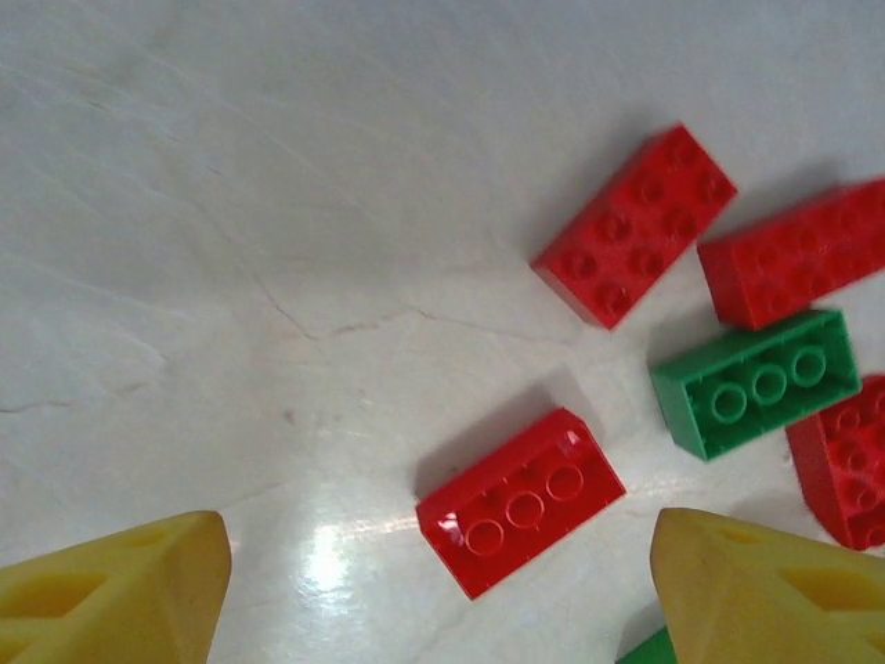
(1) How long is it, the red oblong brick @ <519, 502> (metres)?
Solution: 0.064 m
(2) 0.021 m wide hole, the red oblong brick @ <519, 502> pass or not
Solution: no
